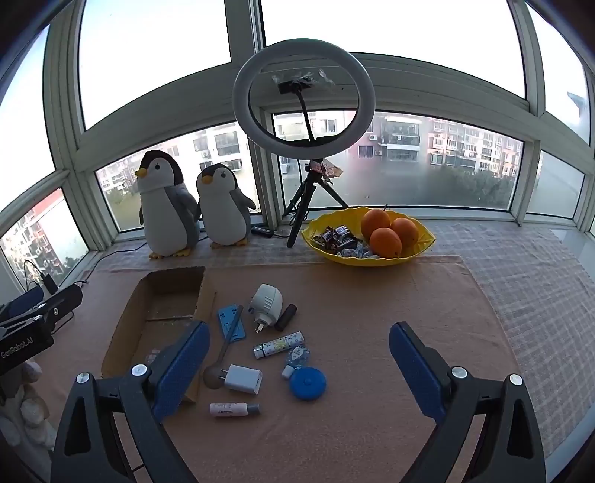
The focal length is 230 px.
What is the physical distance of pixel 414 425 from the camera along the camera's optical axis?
21.9 cm

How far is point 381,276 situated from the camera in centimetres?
45.5

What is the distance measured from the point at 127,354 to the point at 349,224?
590 millimetres

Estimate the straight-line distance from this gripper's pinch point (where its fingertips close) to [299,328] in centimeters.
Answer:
26.1

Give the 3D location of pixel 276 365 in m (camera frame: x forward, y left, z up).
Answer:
(0.325, 0.034, -0.164)

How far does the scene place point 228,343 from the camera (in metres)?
0.36

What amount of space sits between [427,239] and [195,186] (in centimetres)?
64.9

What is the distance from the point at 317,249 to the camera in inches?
18.22

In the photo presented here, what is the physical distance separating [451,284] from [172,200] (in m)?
0.69

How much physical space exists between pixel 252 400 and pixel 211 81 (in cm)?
63.2

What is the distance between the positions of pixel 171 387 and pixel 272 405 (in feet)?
0.85

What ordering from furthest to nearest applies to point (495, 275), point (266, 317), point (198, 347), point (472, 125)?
1. point (472, 125)
2. point (495, 275)
3. point (266, 317)
4. point (198, 347)

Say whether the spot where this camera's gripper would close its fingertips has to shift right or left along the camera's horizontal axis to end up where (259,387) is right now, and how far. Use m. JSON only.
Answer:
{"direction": "left", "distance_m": 0.058}

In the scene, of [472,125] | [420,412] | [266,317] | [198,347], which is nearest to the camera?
[198,347]

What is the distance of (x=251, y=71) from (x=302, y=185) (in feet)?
0.99

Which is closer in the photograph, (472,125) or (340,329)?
(340,329)

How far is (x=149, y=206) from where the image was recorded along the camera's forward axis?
1.688 ft

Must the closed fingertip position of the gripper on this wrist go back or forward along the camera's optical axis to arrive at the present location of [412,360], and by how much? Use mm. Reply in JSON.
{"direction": "back", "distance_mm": 47}

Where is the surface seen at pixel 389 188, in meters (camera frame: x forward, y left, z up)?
(0.613, -0.265, 0.206)

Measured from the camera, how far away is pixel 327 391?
0.28m

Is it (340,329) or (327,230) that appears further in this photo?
(327,230)

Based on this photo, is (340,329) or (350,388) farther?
(340,329)

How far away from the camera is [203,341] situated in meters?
0.10

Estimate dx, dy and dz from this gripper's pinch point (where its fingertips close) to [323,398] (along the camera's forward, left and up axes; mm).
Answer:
(148, -33, -157)

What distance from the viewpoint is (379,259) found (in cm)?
41.7

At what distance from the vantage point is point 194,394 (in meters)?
0.28

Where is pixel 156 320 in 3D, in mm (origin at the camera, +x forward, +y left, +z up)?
(400, 295, -129)
